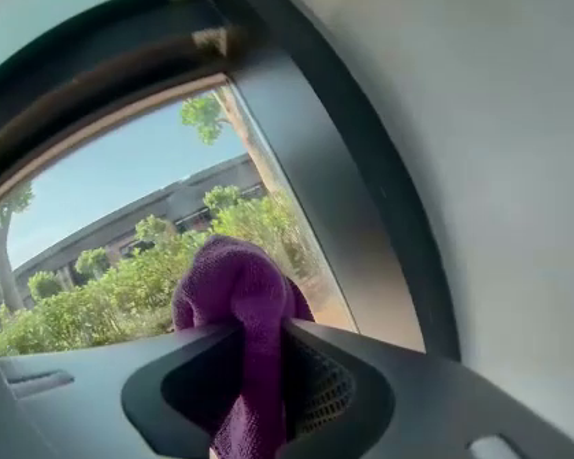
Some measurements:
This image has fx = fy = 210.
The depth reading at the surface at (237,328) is 0.088 m.
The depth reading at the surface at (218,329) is 0.083 m.
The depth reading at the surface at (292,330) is 0.090 m.
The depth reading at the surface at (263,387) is 0.091 m.
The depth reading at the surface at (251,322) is 0.095 m.
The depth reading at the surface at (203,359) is 0.065 m.
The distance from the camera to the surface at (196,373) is 0.062 m.
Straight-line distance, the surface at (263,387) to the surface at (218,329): 0.041 m.
